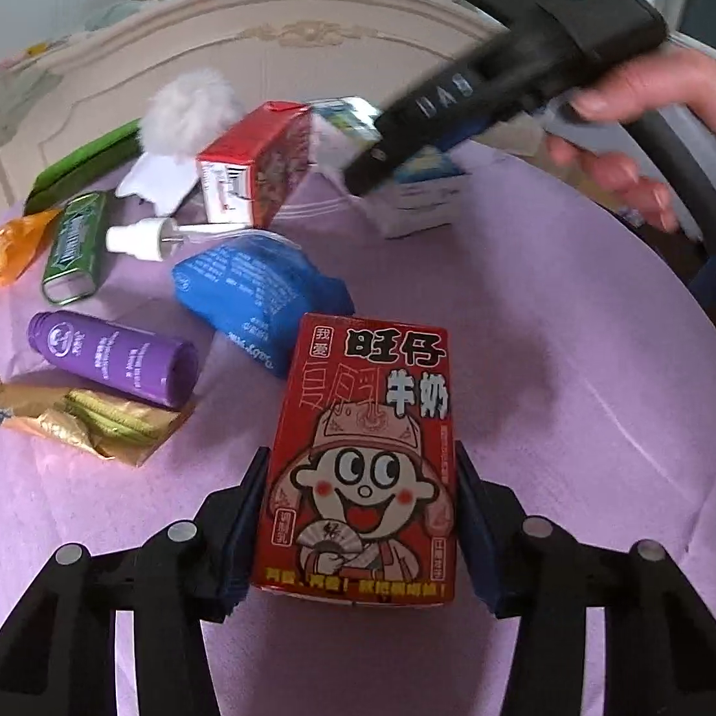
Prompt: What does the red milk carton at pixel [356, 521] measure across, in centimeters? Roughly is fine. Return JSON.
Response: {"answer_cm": 5}

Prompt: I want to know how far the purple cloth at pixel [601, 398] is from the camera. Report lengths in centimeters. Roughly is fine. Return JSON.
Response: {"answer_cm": 16}

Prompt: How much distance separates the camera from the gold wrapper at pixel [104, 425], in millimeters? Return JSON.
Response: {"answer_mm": 119}

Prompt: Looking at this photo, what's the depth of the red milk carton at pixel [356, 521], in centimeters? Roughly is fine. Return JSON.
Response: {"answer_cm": 9}

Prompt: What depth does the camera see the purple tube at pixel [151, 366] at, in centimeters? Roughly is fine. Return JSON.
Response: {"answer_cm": 12}

